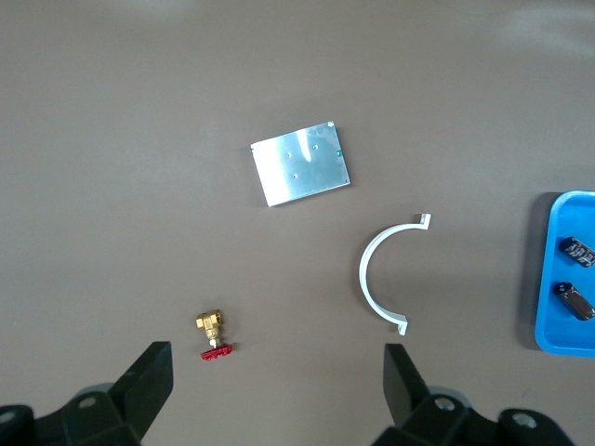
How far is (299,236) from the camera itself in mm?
595

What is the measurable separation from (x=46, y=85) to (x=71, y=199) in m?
0.19

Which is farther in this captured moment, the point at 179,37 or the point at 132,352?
the point at 132,352

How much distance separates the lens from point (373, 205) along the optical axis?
58.8 cm

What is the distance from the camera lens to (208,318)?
1.938 ft

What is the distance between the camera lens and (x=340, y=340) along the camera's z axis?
23.94 inches

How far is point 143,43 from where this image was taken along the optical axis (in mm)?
573

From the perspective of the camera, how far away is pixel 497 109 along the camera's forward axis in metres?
0.57

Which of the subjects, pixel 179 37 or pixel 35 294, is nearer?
pixel 179 37

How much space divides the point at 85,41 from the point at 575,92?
78.7cm

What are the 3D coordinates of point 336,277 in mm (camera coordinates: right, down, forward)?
(59, 84, 599)

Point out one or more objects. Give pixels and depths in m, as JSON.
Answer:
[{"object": "brass valve", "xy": [212, 329], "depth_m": 0.590}]

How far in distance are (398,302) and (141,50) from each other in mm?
586

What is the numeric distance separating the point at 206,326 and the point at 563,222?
0.61 m

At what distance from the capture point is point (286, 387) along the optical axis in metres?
0.62

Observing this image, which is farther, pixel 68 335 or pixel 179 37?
pixel 68 335

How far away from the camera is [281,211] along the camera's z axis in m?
0.59

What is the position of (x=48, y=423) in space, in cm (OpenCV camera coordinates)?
(-7.2, 5.6, 10.3)
